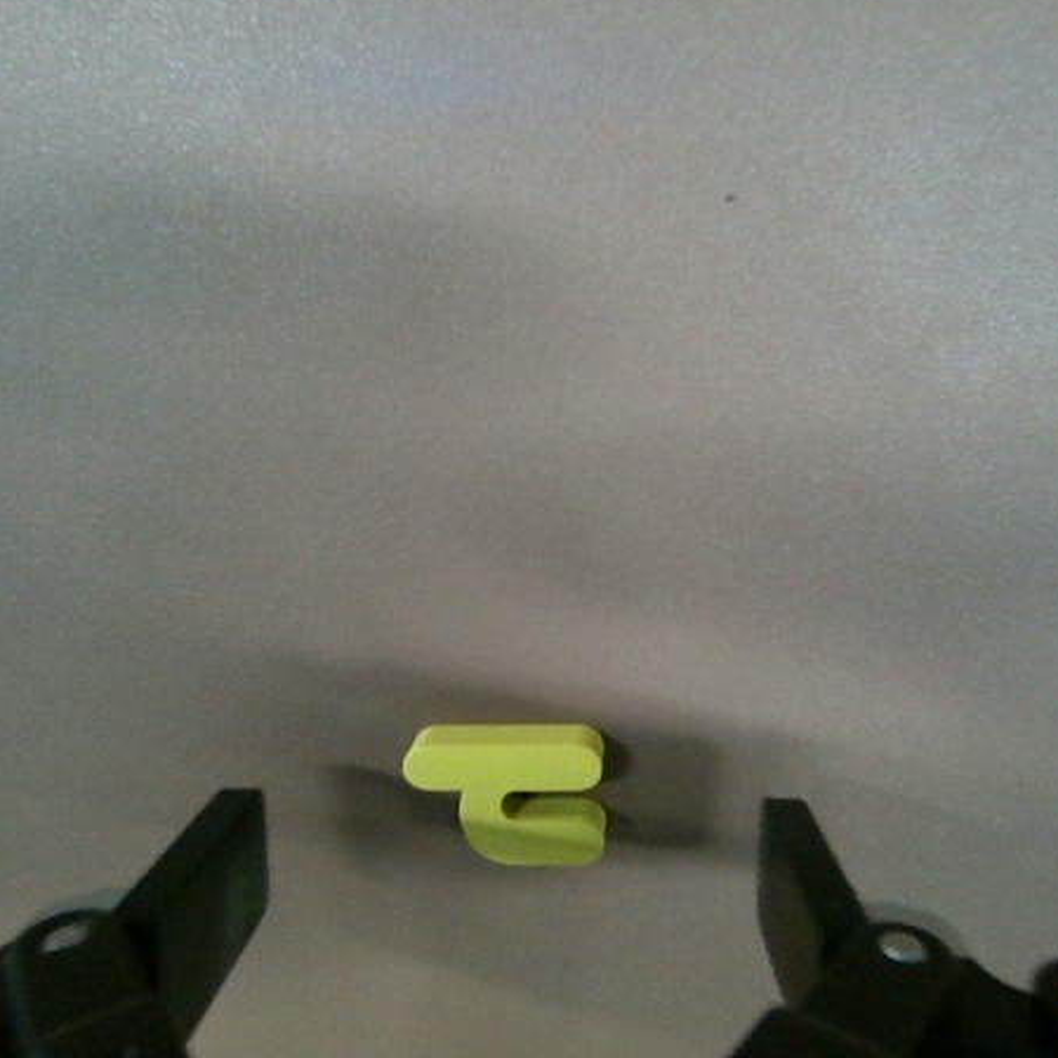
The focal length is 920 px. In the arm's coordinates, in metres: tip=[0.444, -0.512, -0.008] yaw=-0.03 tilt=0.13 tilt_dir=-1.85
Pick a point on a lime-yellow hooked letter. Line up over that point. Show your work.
Lime-yellow hooked letter: pixel (510, 792)
Going straight down, the gripper lands at: (513, 847)
Error right in the picture ≈ 0.001 m
Error up in the picture ≈ 0.013 m
Picture right, in the arm's axes = (cos(yaw), sin(yaw)) = (cos(-0.03), sin(-0.03)) = (1.000, -0.030)
Picture up, in the arm's axes = (-sin(yaw), cos(yaw)) = (0.030, 1.000)
Move = error right × picture right + error up × picture up = 0.001 × (1.000, -0.030) + 0.013 × (0.030, 1.000) = (0.001, 0.013) m
Target = tip + move = (0.444, -0.512) + (0.001, 0.013) = (0.445, -0.499) m
Length of the move = √(0.001² + 0.013²) = 0.013 m
Lined up to begin with (within 0.02 m)? 0.013 < 0.02, so yes
